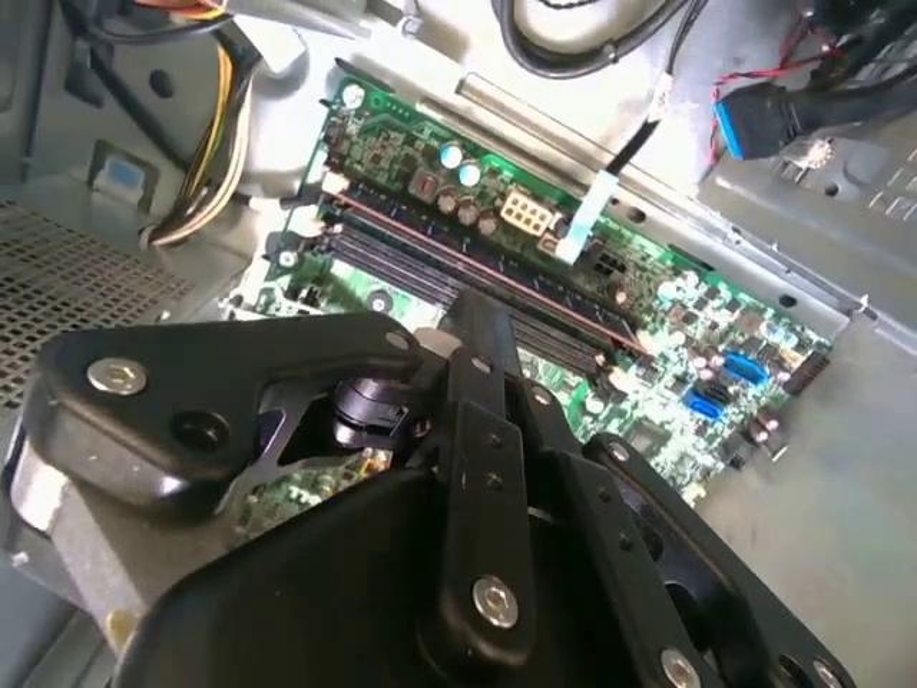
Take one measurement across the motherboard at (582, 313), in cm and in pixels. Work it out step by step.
Real size ~ 23.4 cm
Edge pixels: (318, 202), (787, 399)
Apparent size = sqrt((787 - 318)**2 + (399 - 202)**2) = 509 px
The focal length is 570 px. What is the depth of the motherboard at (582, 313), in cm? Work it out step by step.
Distance from the camera = focal length * real size / apparent size = 570 * 23.4 / 509 = 26.2 cm
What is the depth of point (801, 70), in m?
0.177
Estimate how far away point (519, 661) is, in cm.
5.8
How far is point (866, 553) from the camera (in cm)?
21.0
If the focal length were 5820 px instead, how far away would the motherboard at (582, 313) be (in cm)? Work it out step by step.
Distance from the camera = focal length * real size / apparent size = 5820 * 23.4 / 509 = 267.6 cm
